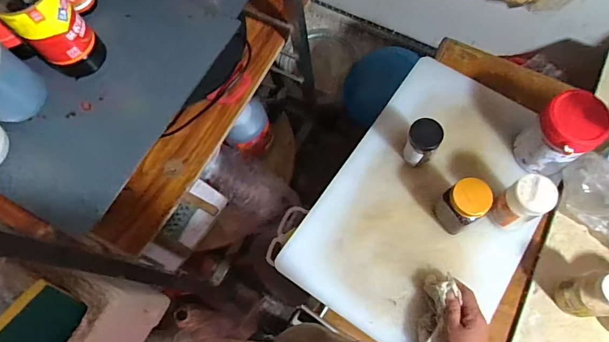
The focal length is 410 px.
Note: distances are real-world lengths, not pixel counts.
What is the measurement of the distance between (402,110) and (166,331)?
3.001 ft

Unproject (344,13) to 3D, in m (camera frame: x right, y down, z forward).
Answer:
(0.137, -0.528, 1.349)

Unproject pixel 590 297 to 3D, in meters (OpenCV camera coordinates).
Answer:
(0.418, 0.185, 0.569)

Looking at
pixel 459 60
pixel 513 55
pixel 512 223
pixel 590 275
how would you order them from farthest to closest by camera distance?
pixel 513 55 > pixel 459 60 > pixel 512 223 > pixel 590 275

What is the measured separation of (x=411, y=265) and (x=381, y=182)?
155mm

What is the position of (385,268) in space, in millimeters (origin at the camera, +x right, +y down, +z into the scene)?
(140, 168, 693)

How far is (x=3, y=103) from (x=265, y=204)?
2.225ft

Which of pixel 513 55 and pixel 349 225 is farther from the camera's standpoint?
pixel 513 55

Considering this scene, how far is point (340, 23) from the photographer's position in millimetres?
1371

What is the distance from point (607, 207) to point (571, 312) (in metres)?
0.177

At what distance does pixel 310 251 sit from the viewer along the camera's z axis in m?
0.723

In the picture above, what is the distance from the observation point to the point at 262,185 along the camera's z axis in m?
1.158

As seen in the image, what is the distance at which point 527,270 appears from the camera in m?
0.680

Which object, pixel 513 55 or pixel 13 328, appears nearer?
pixel 13 328

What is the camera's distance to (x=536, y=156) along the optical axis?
698mm

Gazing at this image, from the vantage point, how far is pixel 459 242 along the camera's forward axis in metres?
0.694

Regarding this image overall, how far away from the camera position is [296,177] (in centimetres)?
137.3

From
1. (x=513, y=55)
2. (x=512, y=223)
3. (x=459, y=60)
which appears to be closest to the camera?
(x=512, y=223)

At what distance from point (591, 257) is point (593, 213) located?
8.9cm

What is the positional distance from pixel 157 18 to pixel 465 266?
668mm

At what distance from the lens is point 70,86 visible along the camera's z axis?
2.091ft

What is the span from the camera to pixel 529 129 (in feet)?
2.273
